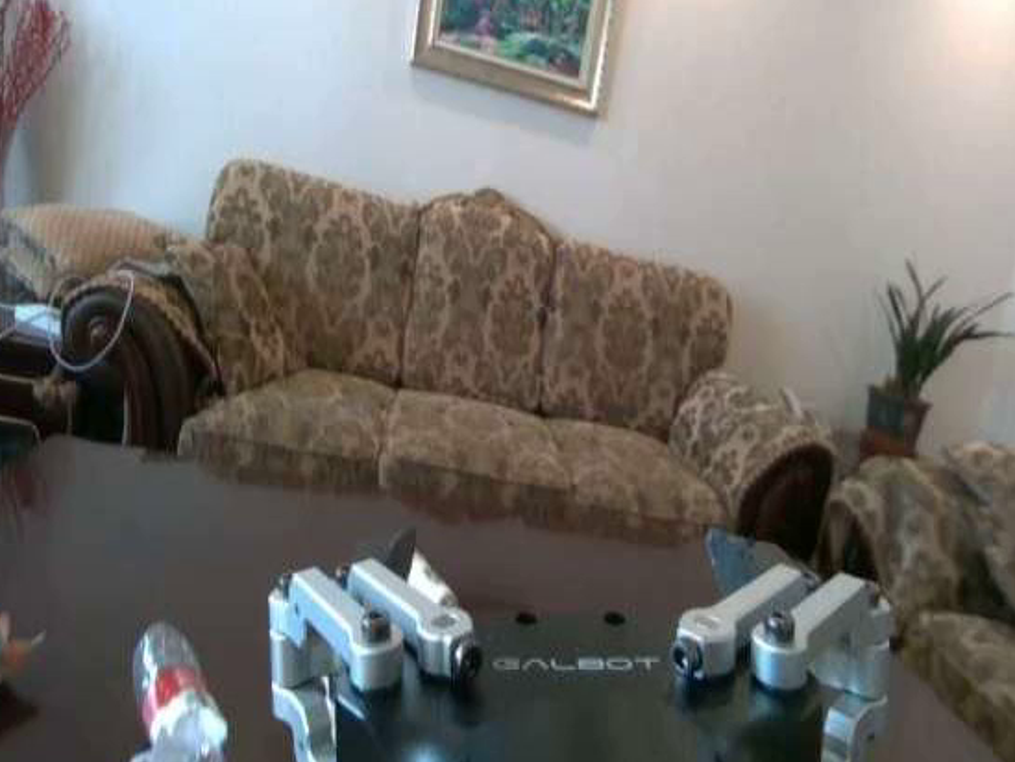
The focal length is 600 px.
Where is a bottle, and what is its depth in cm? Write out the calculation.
Pixel: (183, 724)
Edges: (138, 700), (215, 703)
Apparent span = √((215 − 138)² + (703 − 700)²) = 77 px
Actual span ≈ 8.0 cm
Depth = focal length × actual span ÷ apparent span = 600 × 8.0 ÷ 77 = 62.3 cm
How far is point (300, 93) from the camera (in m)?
2.468
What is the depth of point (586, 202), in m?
2.678
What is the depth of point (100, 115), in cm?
237.7
